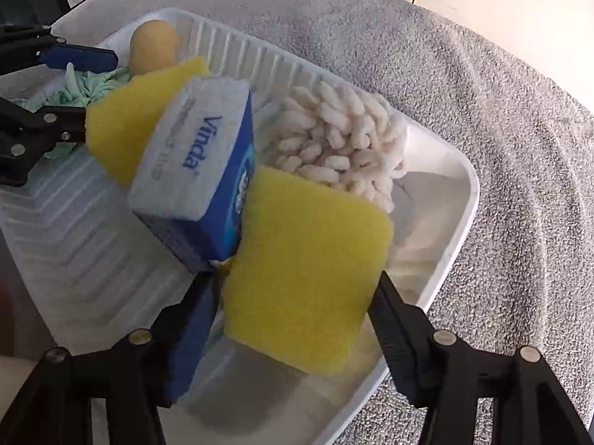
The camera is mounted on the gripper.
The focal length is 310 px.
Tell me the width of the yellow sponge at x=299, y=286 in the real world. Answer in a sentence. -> The yellow sponge at x=299, y=286 has a width of 5.0 cm.
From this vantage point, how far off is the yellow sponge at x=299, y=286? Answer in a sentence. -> The distance from the camera to the yellow sponge at x=299, y=286 is 10.2 cm.
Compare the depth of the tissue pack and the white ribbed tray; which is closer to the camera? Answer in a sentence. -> For the tissue pack versus the white ribbed tray, closer to the camera is the tissue pack.
